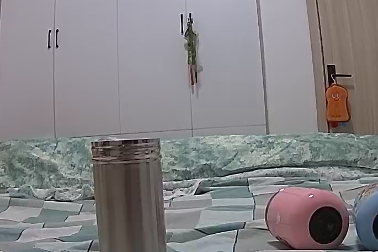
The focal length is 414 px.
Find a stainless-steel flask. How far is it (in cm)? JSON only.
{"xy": [132, 223], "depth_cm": 33.9}
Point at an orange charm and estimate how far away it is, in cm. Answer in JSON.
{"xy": [337, 102], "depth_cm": 235.3}
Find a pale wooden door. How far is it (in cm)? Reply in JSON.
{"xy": [372, 38], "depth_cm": 239.4}
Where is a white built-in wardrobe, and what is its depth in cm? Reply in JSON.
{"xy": [130, 11], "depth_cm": 244.5}
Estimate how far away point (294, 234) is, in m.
0.486
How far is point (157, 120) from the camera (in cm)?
244.3
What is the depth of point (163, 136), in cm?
244.2
